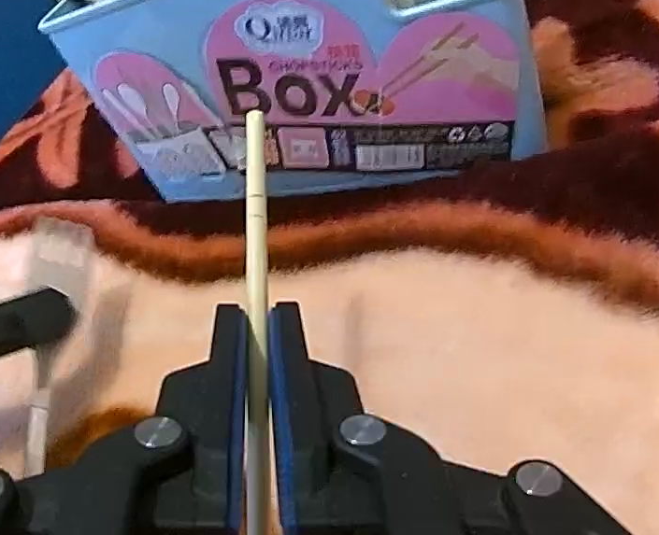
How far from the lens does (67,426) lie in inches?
7.91

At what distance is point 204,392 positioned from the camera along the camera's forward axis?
3.75 inches

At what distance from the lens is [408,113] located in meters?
0.20

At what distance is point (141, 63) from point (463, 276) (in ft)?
0.47

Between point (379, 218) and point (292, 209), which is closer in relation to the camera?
point (379, 218)

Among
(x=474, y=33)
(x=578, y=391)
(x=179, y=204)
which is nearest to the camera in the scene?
(x=578, y=391)

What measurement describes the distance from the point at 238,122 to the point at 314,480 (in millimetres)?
169

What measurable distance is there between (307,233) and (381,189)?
35mm

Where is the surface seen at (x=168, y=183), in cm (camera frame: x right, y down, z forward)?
(-7.8, -4.0, 26.8)

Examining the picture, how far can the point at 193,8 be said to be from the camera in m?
0.18

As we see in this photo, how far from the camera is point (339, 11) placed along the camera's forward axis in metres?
0.17

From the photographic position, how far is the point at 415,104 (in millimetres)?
198

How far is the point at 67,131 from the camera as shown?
364 mm

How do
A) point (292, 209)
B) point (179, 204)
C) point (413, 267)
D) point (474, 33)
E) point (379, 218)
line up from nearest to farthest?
point (474, 33), point (413, 267), point (379, 218), point (292, 209), point (179, 204)

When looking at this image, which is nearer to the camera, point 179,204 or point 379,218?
point 379,218

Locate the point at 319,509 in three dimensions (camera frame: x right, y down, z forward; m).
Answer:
(-0.001, 0.034, 0.075)

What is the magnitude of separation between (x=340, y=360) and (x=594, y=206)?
0.10 m

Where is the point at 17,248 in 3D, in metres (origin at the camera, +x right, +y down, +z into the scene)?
(-0.176, -0.006, 0.292)

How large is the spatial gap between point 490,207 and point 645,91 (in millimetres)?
103

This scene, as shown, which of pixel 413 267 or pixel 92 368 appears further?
pixel 92 368

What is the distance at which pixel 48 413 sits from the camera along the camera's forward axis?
0.20m

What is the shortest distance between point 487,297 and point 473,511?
0.11 m

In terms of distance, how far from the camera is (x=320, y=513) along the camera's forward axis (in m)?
0.07
